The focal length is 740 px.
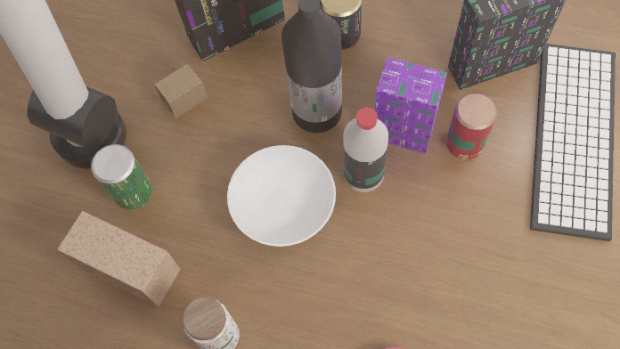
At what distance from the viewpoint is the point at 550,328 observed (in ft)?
3.71

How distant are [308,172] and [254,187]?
9.4 centimetres

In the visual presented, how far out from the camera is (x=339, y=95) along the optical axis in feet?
3.99

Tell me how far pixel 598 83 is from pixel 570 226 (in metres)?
0.28

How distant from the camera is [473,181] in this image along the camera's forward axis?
123.4 centimetres

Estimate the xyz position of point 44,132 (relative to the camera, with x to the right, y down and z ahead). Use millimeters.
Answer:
(-460, -73, 1306)

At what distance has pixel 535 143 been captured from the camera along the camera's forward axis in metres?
1.25

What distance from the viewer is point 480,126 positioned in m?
1.14

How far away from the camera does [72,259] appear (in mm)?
1137

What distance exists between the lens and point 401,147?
1265 millimetres

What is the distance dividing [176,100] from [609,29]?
0.79 metres

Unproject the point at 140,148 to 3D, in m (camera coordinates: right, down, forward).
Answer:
(-0.292, -0.045, 1.286)

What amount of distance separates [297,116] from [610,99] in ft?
1.80

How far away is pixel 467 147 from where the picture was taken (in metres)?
1.20

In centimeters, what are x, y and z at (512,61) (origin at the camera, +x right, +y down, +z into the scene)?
(35.4, -19.7, 127.5)

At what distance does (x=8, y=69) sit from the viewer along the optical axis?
53.53 inches
